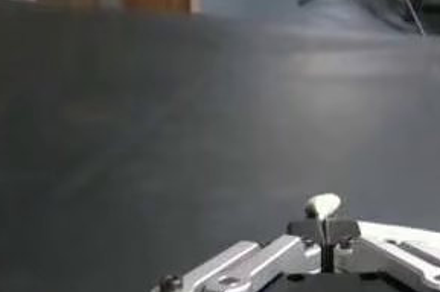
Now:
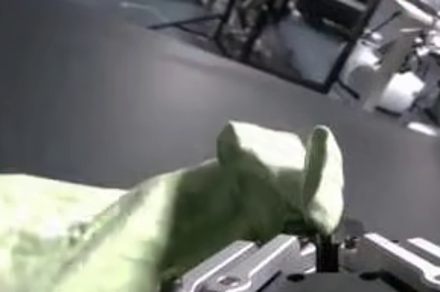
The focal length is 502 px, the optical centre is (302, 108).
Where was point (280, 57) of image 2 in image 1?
out of view
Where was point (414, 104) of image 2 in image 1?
out of view
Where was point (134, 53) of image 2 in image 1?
out of view
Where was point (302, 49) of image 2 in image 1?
out of view
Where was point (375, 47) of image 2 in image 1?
out of view
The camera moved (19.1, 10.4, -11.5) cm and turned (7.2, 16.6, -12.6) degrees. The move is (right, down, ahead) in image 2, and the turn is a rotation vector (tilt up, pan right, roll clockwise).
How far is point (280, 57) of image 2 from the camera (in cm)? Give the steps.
In image 1: out of view, so can't triangulate
Estimated depth ≈ 304.5 cm
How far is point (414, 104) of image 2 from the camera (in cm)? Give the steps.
In image 1: out of view, so can't triangulate
Estimated depth ≈ 330.1 cm
